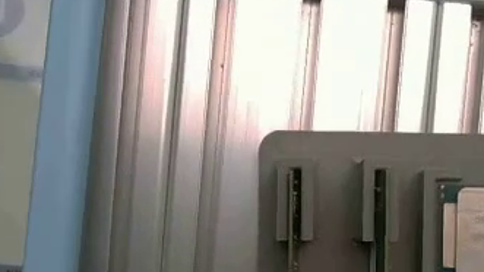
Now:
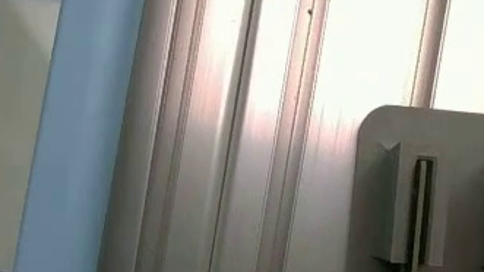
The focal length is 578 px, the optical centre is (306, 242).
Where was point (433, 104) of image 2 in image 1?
[312, 124]
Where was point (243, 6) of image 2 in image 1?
[171, 68]
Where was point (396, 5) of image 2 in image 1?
[280, 58]
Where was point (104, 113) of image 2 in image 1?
[76, 154]
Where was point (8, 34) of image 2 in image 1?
[8, 106]
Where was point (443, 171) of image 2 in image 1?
[308, 176]
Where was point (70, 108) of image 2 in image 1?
[53, 153]
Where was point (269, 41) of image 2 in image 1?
[192, 91]
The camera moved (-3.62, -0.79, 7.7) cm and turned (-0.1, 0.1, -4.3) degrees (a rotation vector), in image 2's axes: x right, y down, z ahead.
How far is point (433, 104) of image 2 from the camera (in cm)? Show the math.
In image 1: (312, 124)
Lens distortion: small
Corrected for the turn = (312, 124) rotated by (0.1, -0.1, 4.3) degrees = (320, 124)
Disparity in x = 320 − 433 = -113 px
Pixels from centre = 320 − 306 = 14 px
Depth = (focal length × move right − pixels from centre × move ahead) ÷ disparity = (578 × (-3.62) − 14 × 7.7) ÷ (-113) = (-2092.36 − 107.8) ÷ (-113) = -2200.16 ÷ (-113) = 19.5 cm
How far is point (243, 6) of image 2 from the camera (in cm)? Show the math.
In image 1: (171, 68)
Lens distortion: small
Corrected for the turn = (171, 68) rotated by (0.1, -0.1, 4.3) degrees = (183, 57)
Disparity in x = 183 − 243 = -60 px
Pixels from centre = 183 − 306 = -123 px
Depth = (focal length × move right − pixels from centre × move ahead) ÷ disparity = (578 × (-3.62) − (-123) × 7.7) ÷ (-60) = (-2092.36 − (-947.1)) ÷ (-60) = -1145.26 ÷ (-60) = 19.1 cm
